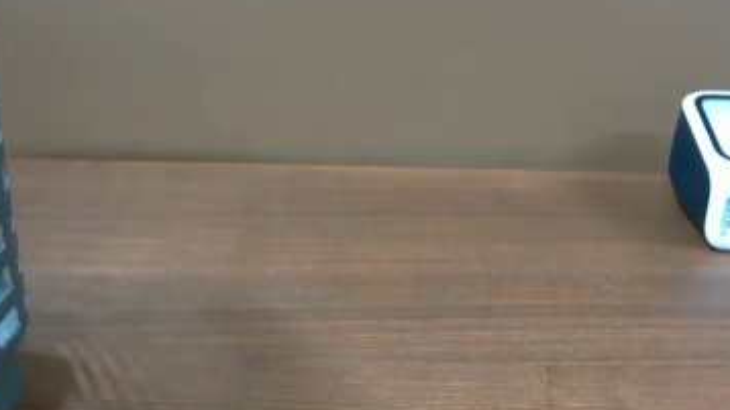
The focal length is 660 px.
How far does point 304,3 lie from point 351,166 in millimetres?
146

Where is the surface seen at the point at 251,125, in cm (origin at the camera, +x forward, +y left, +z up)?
(63.2, 10.5, 7.4)

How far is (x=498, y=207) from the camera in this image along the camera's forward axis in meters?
0.541

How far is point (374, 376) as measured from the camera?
362 mm

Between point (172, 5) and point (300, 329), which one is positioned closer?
point (300, 329)

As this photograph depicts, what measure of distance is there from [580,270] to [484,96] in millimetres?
209

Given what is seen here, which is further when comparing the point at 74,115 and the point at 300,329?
the point at 74,115

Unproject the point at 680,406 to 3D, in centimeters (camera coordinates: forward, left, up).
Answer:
(33.6, -16.7, -10.7)

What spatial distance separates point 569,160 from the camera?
624mm

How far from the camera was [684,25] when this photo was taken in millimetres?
561

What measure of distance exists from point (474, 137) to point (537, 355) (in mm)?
288

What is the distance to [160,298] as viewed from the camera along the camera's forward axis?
16.90 inches

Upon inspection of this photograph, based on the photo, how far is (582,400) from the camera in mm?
342

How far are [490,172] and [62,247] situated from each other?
1.177 ft

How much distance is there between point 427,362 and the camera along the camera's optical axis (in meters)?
0.372

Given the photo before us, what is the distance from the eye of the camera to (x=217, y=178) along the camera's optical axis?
59.3 cm

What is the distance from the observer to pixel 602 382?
354mm

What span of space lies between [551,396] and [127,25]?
47.6 cm

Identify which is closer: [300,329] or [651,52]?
[300,329]

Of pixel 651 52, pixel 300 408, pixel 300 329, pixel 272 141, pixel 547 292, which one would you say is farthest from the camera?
pixel 272 141

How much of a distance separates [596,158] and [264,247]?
0.330 m

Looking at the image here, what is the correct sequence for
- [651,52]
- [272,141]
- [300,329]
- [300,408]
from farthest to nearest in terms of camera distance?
[272,141], [651,52], [300,329], [300,408]

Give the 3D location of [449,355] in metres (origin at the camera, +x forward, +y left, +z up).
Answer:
(0.376, -0.049, -0.087)
